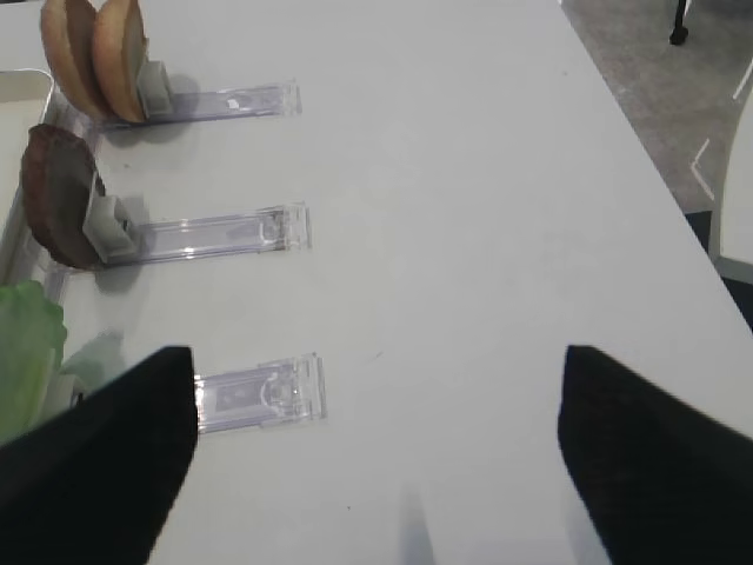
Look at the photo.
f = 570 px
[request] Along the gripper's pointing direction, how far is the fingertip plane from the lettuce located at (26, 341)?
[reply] 0.15 m
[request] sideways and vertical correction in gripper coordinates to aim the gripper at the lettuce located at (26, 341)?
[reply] left: 0.18 m, then down: 0.07 m
